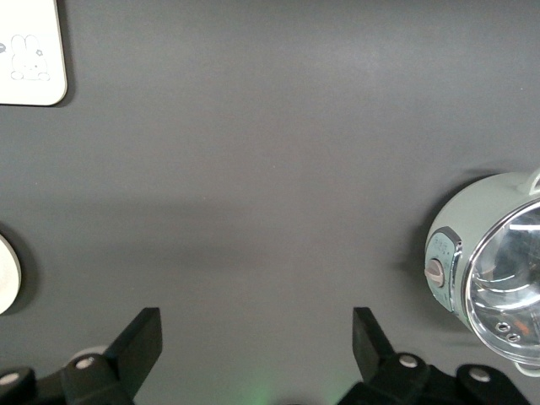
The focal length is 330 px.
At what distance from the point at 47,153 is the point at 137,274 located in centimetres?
24.7

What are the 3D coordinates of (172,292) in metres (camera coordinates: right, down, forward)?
(-0.179, 0.159, 0.584)

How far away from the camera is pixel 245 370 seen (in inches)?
24.65

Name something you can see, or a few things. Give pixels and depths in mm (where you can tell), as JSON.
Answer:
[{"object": "rectangular tray", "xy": [46, 25], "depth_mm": 470}, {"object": "glass lid", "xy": [498, 270]}]

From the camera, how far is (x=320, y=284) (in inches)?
22.50

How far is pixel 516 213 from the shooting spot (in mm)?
386

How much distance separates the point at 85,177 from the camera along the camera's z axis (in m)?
0.533

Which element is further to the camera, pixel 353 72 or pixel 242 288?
pixel 242 288

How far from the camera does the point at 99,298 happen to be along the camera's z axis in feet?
1.945

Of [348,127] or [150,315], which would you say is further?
[348,127]

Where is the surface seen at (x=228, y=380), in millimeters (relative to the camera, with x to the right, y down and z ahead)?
(-86, 344, 633)

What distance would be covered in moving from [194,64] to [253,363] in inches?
21.08

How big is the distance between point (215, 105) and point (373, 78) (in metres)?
0.238

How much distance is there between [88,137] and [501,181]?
62.1 centimetres

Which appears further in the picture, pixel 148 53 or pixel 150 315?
pixel 148 53

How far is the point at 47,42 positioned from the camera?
1.563 feet

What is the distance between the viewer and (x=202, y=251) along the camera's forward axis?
1.841 feet

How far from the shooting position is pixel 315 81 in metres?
0.482
